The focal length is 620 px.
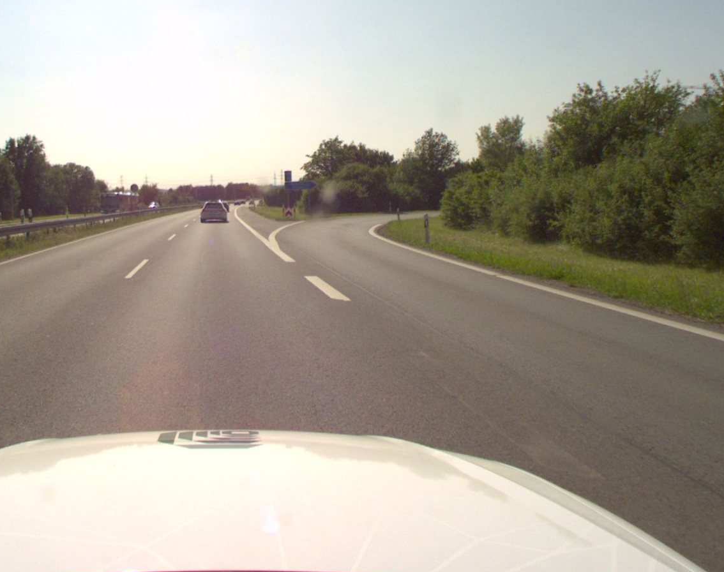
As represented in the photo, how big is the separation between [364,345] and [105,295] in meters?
4.87

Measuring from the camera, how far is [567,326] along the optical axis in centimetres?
838

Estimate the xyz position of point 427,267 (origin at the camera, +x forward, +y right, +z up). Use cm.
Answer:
(1475, 127, 44)

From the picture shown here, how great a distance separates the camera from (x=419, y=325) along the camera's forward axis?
8019mm

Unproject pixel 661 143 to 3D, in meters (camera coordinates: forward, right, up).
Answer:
(22.49, 9.10, 4.65)

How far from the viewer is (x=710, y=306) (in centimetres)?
970

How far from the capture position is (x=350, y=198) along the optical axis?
2525 inches

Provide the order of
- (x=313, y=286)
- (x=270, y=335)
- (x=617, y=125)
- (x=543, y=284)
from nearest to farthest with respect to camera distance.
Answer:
(x=270, y=335) → (x=313, y=286) → (x=543, y=284) → (x=617, y=125)

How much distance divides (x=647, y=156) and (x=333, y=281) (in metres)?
12.9

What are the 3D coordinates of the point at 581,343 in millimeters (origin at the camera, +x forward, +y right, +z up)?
(7432, 2140, -539)

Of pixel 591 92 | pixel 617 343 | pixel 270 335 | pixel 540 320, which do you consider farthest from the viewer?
pixel 591 92

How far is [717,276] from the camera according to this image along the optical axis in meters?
16.7

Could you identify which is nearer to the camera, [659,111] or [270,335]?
[270,335]

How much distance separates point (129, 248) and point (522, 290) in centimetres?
1260

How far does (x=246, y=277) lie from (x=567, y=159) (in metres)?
20.2

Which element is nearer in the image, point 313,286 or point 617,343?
point 617,343

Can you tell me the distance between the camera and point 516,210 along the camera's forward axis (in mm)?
29513

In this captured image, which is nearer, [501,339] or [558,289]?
[501,339]

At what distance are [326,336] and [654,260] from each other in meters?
15.3

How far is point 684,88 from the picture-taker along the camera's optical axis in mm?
29025

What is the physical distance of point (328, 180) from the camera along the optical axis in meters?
68.8

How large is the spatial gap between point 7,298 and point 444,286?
7.38 m

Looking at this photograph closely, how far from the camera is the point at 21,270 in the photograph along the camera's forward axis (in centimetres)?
1257
